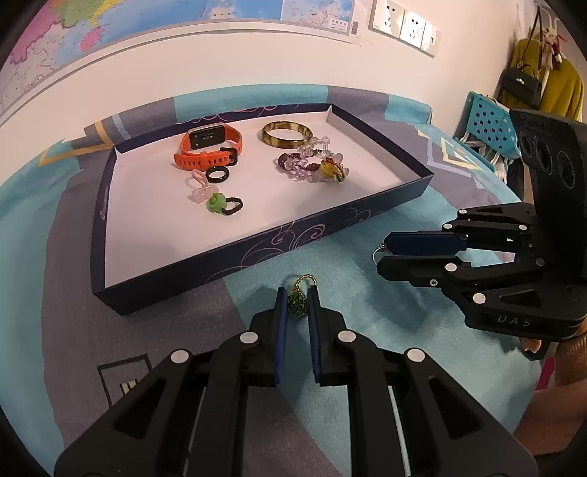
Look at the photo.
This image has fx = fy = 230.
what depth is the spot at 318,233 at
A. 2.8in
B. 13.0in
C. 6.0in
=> C.
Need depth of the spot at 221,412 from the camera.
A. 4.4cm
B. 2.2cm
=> A.
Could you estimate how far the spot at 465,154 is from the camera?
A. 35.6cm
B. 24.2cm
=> A.
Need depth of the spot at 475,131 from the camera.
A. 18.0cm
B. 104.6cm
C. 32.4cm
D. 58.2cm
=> D.
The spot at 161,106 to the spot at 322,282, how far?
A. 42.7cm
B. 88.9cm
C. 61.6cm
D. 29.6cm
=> D.
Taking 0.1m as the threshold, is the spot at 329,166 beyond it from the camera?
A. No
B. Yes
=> B.
